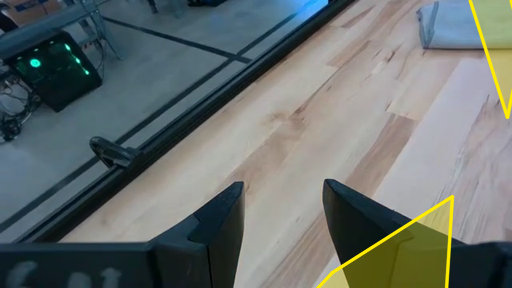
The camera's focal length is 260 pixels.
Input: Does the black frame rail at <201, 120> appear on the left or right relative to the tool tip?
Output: left
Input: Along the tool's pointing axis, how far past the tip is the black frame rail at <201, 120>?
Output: 0.245 meters
